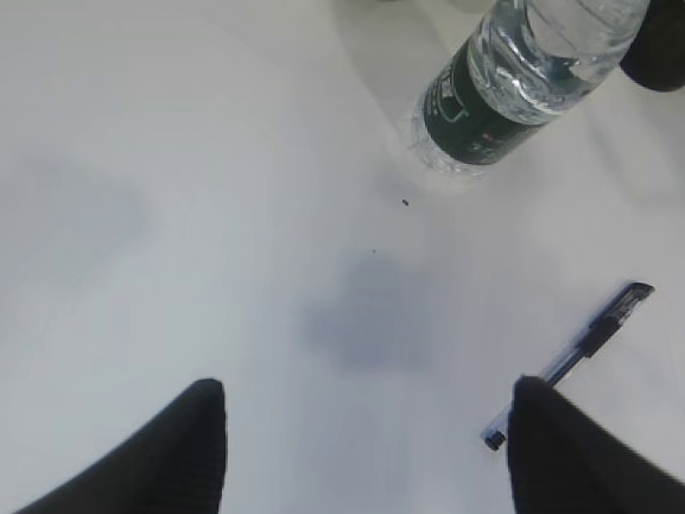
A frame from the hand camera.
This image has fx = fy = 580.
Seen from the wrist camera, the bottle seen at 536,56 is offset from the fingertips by 7.1 centimeters right.
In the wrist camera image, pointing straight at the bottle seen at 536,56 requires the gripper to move up.
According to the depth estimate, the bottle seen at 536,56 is 24.5 centimeters from the camera.
